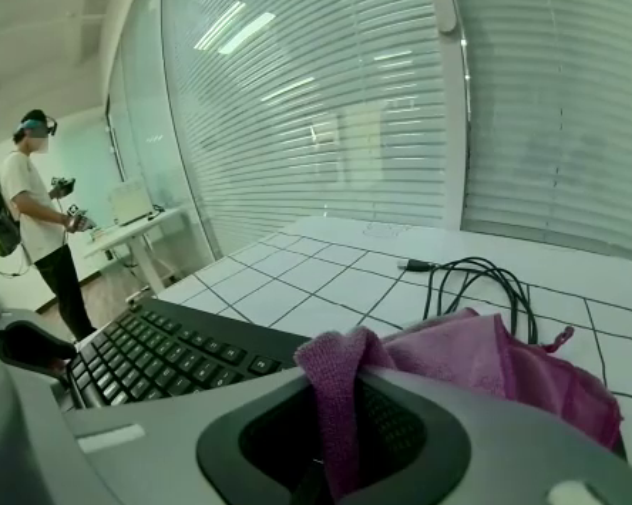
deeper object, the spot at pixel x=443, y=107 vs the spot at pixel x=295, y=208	The spot at pixel x=295, y=208
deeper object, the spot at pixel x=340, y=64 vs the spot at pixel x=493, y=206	The spot at pixel x=340, y=64
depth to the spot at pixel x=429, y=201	355 mm
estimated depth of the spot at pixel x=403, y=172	365 mm
